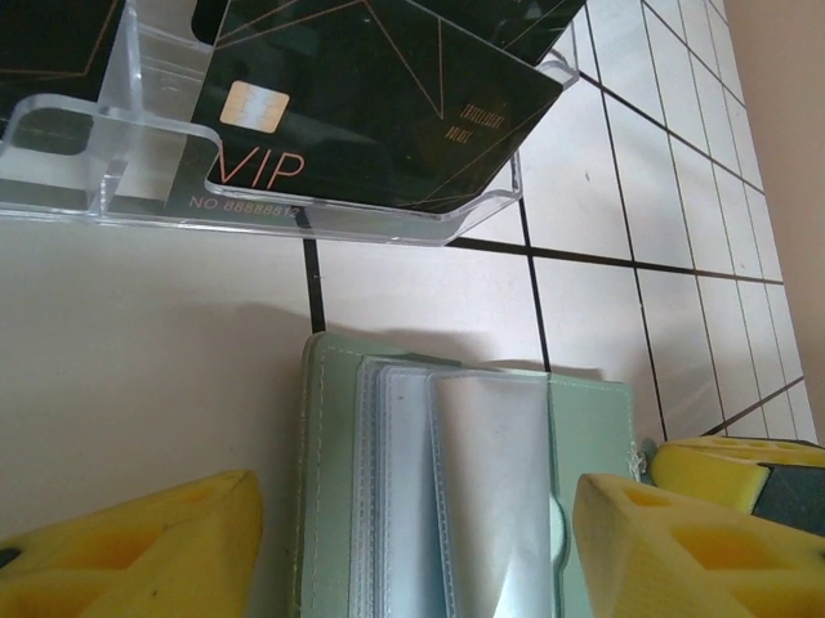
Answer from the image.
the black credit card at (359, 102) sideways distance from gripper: left: 1.2 centimetres
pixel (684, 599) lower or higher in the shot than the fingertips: lower
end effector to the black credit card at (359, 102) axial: 4.1 centimetres
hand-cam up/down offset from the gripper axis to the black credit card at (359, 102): up: 6.5 centimetres
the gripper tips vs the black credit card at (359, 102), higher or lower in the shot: lower
